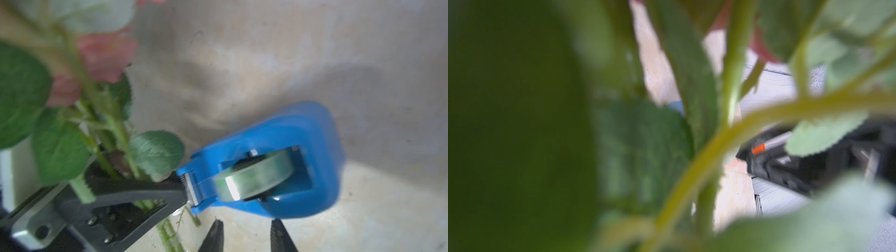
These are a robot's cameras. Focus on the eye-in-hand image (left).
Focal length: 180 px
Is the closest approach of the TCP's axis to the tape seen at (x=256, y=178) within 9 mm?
No
